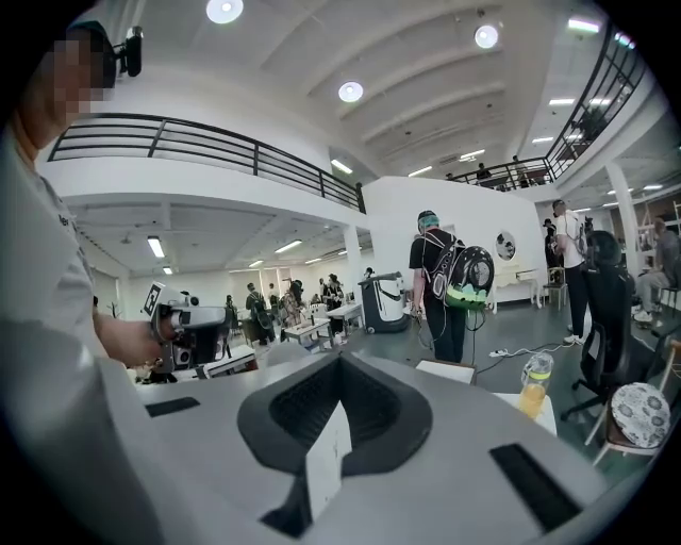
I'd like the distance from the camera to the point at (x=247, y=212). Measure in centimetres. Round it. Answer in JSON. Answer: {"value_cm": 257}
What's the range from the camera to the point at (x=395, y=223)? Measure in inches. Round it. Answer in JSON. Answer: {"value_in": 151}
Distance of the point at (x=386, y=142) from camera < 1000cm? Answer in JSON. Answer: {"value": true}
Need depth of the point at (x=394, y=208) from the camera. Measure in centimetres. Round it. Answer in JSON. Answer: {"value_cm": 382}
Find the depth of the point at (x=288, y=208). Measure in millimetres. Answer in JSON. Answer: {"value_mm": 2411}
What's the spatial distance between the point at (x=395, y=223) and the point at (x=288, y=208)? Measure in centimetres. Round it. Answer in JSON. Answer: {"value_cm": 263}
